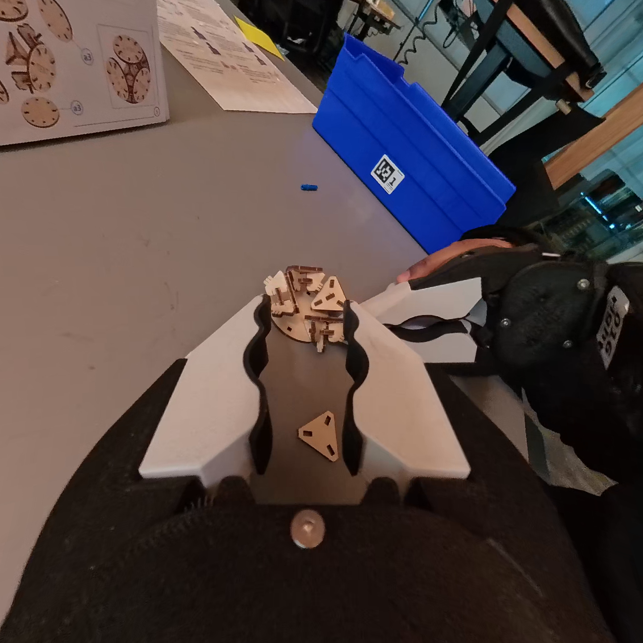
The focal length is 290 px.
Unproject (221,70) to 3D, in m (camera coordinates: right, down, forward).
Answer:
(-0.122, -0.303, 0.360)

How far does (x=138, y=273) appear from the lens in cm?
16.6

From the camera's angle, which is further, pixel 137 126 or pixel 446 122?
pixel 446 122

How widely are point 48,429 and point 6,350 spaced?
0.04m

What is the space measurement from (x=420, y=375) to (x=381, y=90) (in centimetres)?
39.5

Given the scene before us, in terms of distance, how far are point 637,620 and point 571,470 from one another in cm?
22.1

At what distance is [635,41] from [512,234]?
651.7cm

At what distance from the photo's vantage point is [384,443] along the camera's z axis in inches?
2.68

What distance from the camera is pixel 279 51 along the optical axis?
526mm

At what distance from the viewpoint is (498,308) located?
0.19 meters

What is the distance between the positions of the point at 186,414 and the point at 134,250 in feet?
0.47

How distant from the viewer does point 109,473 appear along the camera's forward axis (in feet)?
0.20

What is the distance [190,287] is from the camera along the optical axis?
180 millimetres

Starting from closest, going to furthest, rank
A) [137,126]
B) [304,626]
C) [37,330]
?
[304,626]
[37,330]
[137,126]

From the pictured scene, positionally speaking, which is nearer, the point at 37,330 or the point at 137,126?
the point at 37,330

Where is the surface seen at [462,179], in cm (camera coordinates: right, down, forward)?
(16.4, -16.5, 35.1)

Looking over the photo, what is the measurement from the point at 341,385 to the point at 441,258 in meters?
0.12

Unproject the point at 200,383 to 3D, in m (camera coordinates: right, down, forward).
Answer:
(-0.035, 0.018, 0.083)

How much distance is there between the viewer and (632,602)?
177 mm

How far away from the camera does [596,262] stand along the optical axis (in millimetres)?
169

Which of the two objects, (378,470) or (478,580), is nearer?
(478,580)

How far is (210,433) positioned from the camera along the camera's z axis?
6.9 cm

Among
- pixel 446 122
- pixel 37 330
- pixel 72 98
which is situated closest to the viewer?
pixel 37 330
